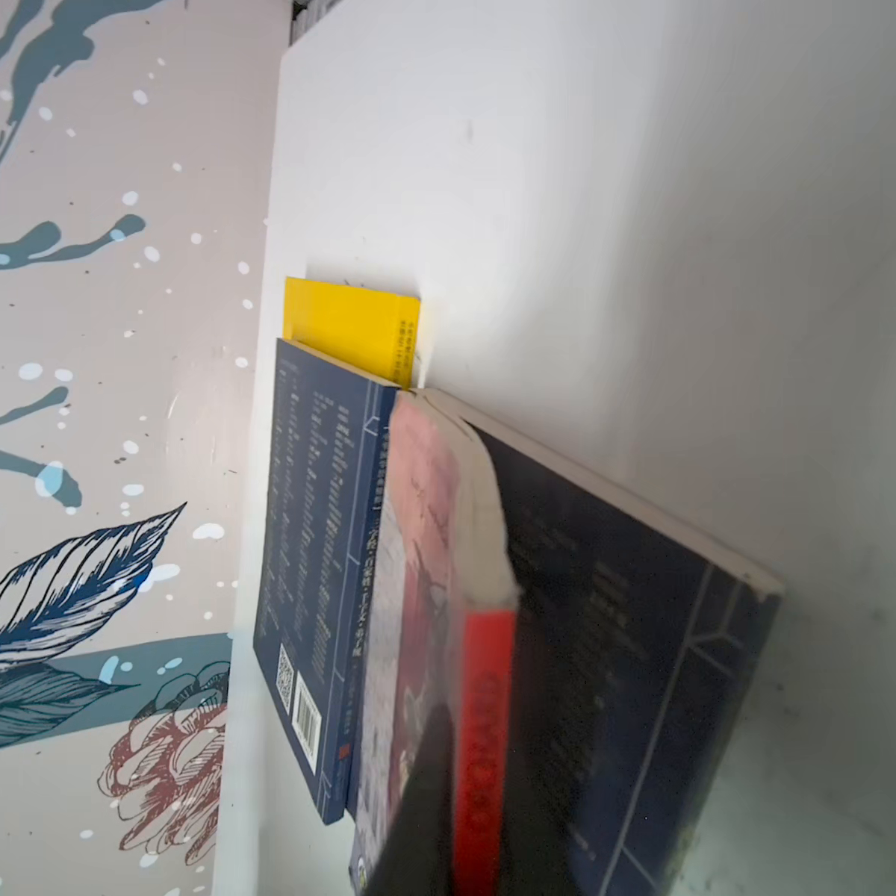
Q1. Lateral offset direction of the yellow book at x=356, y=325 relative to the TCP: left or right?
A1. Left

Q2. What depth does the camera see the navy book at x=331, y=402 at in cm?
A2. Approximately 22.0 cm

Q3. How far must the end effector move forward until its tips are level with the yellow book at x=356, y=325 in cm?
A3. Approximately 15.9 cm

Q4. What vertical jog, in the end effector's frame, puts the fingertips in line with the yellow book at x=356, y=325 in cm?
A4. 3.1 cm up

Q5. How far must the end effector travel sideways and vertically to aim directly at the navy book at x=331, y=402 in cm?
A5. 6.2 cm to the left, 0.4 cm up

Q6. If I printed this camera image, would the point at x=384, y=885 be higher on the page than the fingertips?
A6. No

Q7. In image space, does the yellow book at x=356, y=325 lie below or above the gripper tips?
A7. Above

